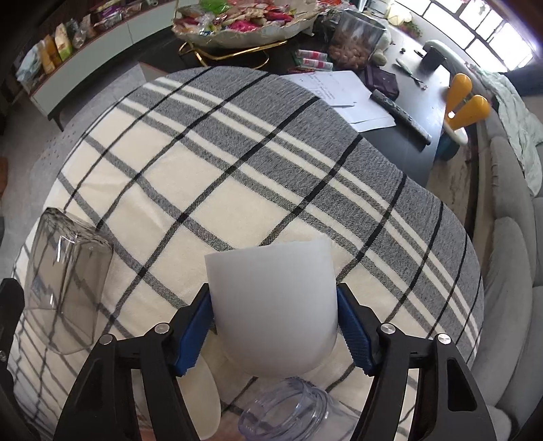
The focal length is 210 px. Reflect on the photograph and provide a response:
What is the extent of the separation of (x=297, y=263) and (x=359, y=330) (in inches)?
1.52

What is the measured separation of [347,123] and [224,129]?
12.1 cm

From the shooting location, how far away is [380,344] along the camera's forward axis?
6.6 centimetres

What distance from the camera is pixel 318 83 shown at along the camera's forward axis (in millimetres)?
297

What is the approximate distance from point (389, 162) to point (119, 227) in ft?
0.835

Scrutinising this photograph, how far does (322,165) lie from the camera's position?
6.58 inches

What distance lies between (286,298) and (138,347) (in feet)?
0.214

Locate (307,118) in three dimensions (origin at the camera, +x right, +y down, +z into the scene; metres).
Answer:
(0.031, -0.109, 0.176)

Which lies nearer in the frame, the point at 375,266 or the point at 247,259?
the point at 247,259

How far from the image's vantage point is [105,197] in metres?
0.138

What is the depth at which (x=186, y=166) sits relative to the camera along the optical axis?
0.503ft

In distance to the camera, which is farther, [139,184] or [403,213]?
[403,213]

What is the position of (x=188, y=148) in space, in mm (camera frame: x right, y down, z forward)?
(-73, -72, 157)

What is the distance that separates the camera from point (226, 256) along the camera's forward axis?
0.281 feet

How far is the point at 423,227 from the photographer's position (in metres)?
0.168

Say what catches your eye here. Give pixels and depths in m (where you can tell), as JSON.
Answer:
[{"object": "remote", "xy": [400, 115], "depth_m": 0.313}, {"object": "glass", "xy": [68, 282]}]

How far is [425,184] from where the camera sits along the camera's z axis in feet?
0.979
